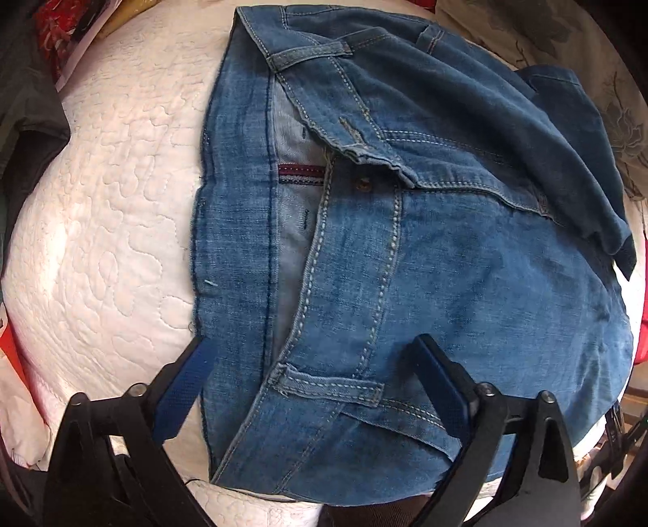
Please report the distance between the lens and the white quilted mattress located at (105, 227). [millimeters] Tell me briefly.

Roughly 117 mm.

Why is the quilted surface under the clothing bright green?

It isn't green; it's white or cream.

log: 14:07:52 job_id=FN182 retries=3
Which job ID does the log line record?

FN182

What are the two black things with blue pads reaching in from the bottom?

Gripper fingers

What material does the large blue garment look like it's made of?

Denim

